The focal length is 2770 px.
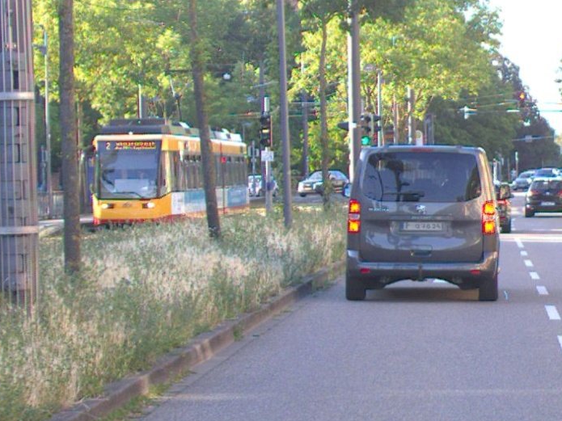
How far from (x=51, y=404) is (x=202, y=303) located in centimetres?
755

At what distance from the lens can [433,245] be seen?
32.4 metres

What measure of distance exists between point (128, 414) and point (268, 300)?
11.1m

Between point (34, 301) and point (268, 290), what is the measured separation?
9036 mm

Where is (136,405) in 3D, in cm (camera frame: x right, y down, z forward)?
(-91, 121, 1751)

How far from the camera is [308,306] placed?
31.0 metres

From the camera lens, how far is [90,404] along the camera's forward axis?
53.8 ft

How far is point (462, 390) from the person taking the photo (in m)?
19.9

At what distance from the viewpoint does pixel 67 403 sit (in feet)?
52.2

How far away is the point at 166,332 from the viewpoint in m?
19.7

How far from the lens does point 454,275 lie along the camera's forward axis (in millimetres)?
32365

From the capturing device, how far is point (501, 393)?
1949cm

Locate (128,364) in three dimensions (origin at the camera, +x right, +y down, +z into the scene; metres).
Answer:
(-1.01, 1.02, 18.53)

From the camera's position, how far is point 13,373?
14.9m

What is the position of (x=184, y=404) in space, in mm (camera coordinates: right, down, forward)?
(-634, 1270, 18353)
